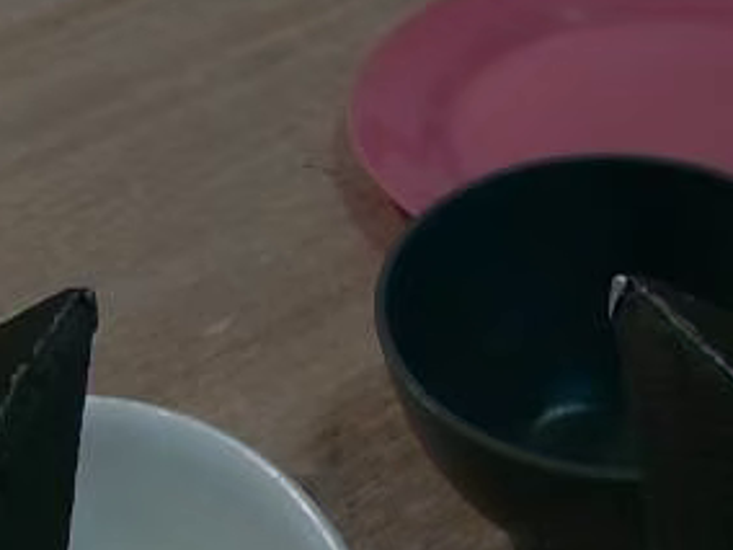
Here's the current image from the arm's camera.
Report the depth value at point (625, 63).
40.9 centimetres
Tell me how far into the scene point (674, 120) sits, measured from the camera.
37.6 centimetres
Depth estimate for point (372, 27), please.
46.2 centimetres
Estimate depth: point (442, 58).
41.4 centimetres
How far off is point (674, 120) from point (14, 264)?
23.4 centimetres
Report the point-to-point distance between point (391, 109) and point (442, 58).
4.4 centimetres
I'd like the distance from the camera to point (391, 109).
38.4 centimetres
